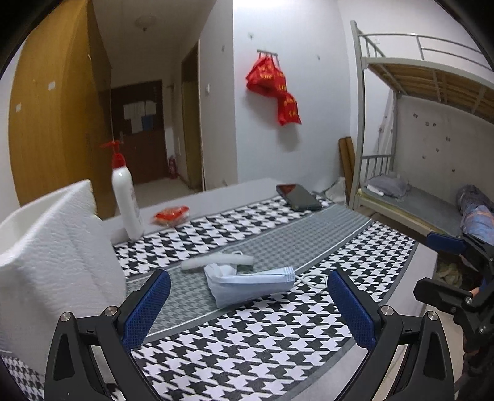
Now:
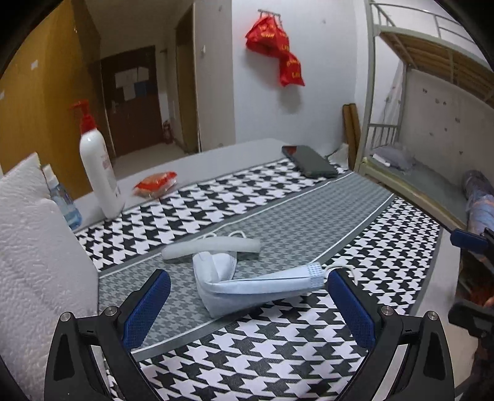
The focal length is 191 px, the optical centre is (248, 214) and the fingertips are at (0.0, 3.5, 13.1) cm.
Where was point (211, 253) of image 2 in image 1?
[218, 264]
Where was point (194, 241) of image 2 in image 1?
[205, 257]
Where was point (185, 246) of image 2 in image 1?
[197, 260]
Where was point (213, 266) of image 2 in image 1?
[220, 271]
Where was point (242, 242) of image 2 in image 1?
[241, 257]
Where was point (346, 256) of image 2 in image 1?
[321, 268]
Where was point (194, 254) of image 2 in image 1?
[205, 266]
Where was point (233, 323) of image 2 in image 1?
[232, 311]
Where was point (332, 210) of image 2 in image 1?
[313, 235]
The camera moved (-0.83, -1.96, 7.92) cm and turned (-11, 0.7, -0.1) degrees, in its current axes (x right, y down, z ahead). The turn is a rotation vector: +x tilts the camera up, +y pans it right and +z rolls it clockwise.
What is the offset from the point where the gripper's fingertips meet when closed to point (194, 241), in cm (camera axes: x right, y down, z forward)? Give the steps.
Same point in image 1: (205, 257)
Lens distortion: small
Without the rotation = (205, 257) rotated by (11, -0.7, 0.1) degrees = (204, 220)
Disparity in y = 220 - 241 = -21 px
Pixels from centre = 220 - 214 = 6 px
Depth = (focal length × move down - pixels from centre × move ahead) / disparity = (191 × (-1.96) - 6 × 7.92) / (-21) = (-374.36 - 47.52) / (-21) = -421.88 / (-21) = 20.1 cm
Right of the camera ≈ -5.9 cm
Down from the camera ≈ 2.9 cm
Offset = (right, down, depth) - fingertips = (-5.9, 2.9, 20.1) - (0.0, 3.5, 13.1) = (-5.9, -0.6, 7.0) cm
Between the fingers? no
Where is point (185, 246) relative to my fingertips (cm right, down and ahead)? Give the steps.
Same point in image 1: (197, 260)
Lens distortion: too large to triangulate
Depth by eye ≈ 19.8 cm
Right of the camera ≈ -6.9 cm
Down from the camera ≈ 3.4 cm
Offset = (right, down, depth) - fingertips = (-6.9, 3.4, 19.8) - (0.0, 3.5, 13.1) = (-6.9, -0.1, 6.7) cm
Between the fingers? no
